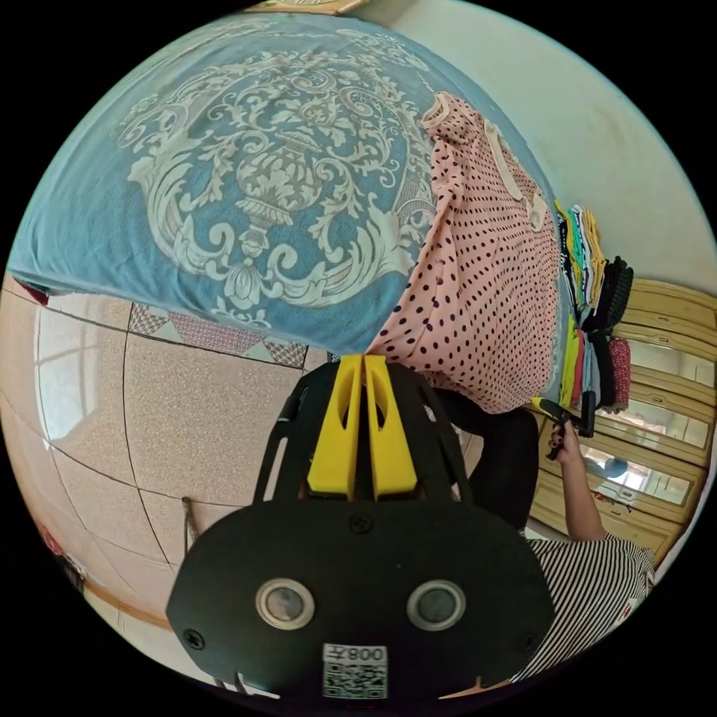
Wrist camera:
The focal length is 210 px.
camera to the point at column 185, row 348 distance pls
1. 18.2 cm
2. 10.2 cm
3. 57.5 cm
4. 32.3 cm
3

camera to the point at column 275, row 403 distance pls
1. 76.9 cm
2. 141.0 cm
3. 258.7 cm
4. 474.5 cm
1

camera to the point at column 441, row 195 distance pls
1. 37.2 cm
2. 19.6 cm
2

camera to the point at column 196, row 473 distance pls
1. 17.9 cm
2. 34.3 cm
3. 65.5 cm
3

